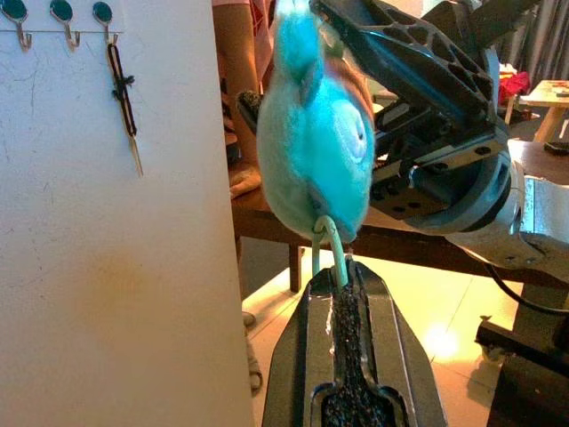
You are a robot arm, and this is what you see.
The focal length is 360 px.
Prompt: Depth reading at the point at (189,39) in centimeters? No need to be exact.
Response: 48 centimeters

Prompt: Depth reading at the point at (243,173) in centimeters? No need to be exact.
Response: 73 centimeters

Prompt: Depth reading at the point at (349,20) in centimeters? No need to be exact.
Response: 11 centimeters

